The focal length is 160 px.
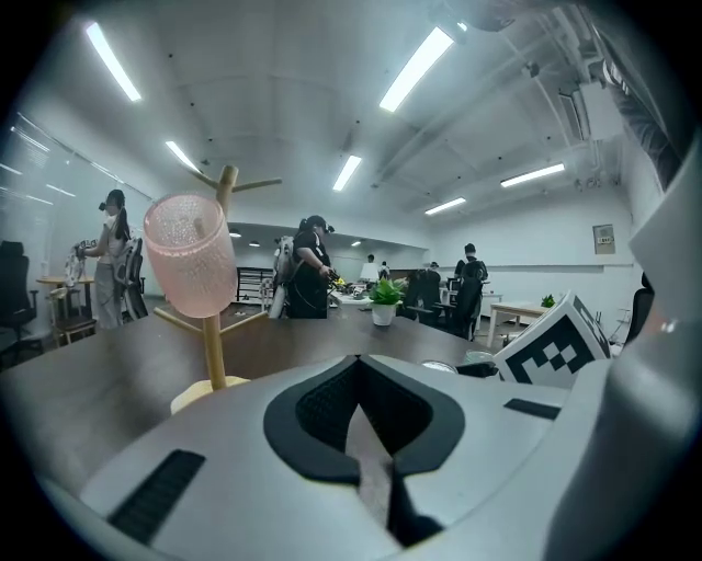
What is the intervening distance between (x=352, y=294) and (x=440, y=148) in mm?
3210

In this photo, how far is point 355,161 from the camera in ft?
7.60

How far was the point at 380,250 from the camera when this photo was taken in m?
6.58

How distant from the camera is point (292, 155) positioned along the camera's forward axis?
10.138 ft

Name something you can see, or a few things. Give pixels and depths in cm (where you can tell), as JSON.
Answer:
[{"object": "wooden mug tree", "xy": [214, 352], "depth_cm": 16.5}, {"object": "pink cup", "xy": [189, 255]}]

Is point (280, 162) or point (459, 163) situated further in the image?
point (280, 162)

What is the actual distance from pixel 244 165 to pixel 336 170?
7.675ft

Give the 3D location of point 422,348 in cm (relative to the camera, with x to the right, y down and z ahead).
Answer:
(22.1, 22.9, 47.5)

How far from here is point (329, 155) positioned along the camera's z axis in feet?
10.29

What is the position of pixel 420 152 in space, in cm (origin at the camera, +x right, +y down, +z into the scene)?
(127.0, -232.8, 254.5)

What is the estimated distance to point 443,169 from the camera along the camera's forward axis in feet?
9.79

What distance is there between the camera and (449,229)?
4908mm

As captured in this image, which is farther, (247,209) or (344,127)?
(247,209)

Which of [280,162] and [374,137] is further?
[280,162]

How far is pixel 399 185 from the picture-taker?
382.9cm

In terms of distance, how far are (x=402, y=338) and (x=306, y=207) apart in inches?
174.46

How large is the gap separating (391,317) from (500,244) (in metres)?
4.70

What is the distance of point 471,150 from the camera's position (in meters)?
2.26
